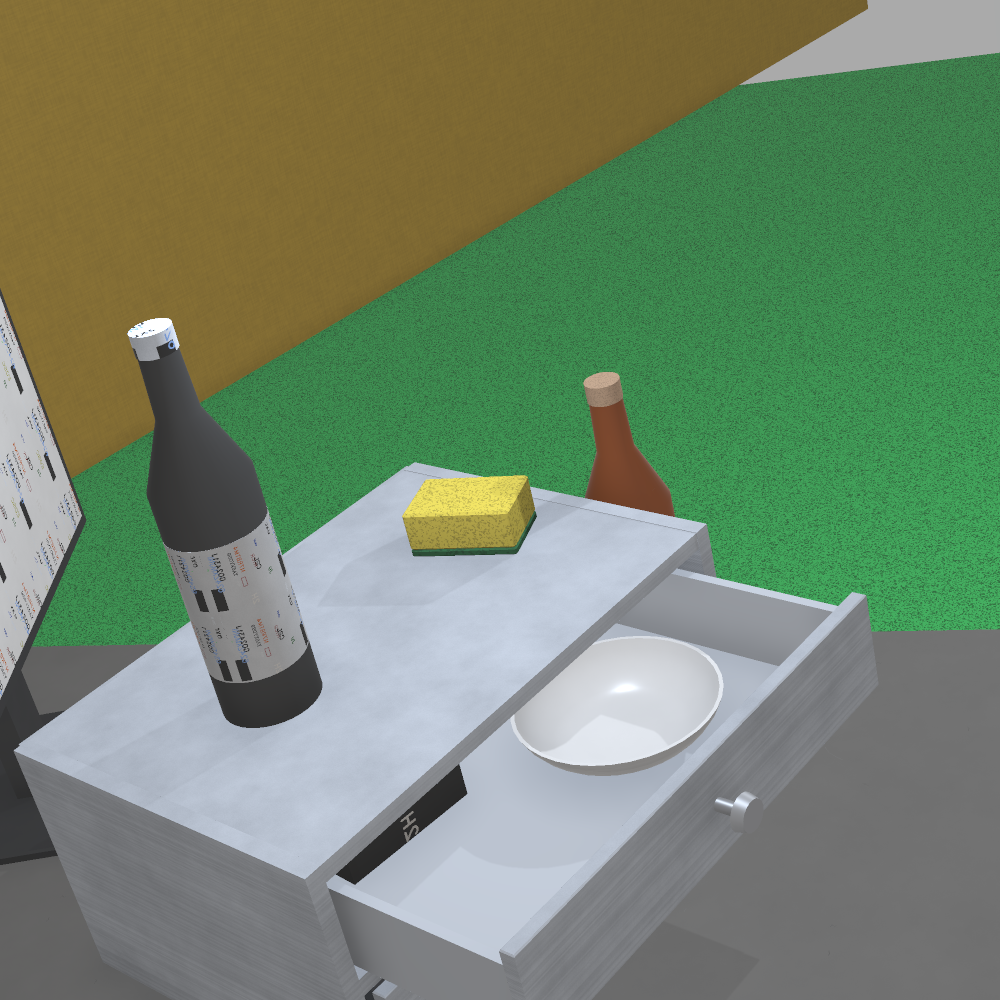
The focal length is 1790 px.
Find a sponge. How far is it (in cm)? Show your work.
Position in the image: (470, 516)
Edge pixels: (403, 519), (536, 514)
Size in pixels = √((536 − 403)² + (519 − 514)²) = 133 px
True size ≈ 10.9 cm
Distance = focal length × true size / size in pixels = 1790 × 10.9 / 133 = 146.7 cm
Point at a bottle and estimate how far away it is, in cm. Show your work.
Position in the image: (222, 547)
Edge pixels: (147, 321), (280, 722)
Size in pixels = √((280 − 147)² + (722 − 321)²) = 422 px
True size ≈ 30.5 cm
Distance = focal length × true size / size in pixels = 1790 × 30.5 / 422 = 129.4 cm
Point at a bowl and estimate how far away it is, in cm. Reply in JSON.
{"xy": [622, 706], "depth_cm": 137.8}
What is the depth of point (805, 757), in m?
1.28
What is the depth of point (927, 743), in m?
1.45
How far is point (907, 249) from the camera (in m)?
4.29
